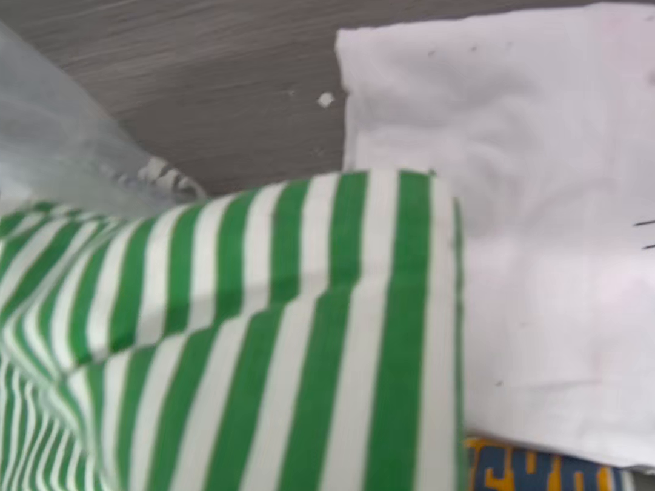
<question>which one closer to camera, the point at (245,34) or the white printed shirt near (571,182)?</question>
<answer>The white printed shirt near (571,182)</answer>
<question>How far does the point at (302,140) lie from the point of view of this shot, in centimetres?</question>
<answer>21.7 cm</answer>
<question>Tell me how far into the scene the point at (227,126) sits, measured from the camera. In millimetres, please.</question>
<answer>236 mm</answer>
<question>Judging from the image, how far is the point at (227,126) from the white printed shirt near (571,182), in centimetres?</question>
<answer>17.8 cm</answer>
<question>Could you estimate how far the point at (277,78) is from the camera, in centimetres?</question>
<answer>22.5 cm</answer>
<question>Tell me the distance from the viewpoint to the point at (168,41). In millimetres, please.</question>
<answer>255 mm</answer>
